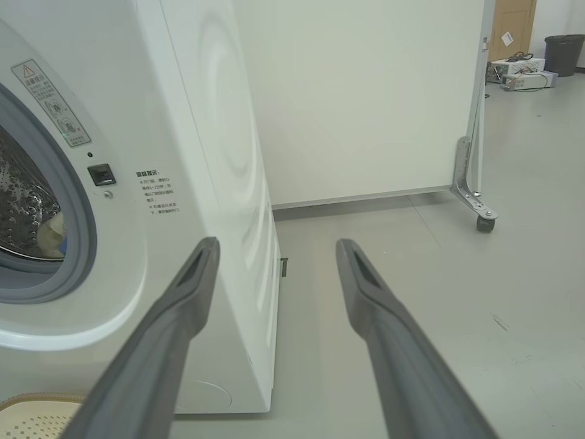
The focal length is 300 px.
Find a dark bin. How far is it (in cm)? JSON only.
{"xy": [564, 54], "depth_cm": 222.0}
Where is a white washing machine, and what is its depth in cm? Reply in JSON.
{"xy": [218, 121], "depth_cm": 38.4}
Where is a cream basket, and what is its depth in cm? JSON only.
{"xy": [23, 417], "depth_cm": 47.2}
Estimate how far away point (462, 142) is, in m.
0.849
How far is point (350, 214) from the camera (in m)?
1.040
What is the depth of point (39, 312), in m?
0.419
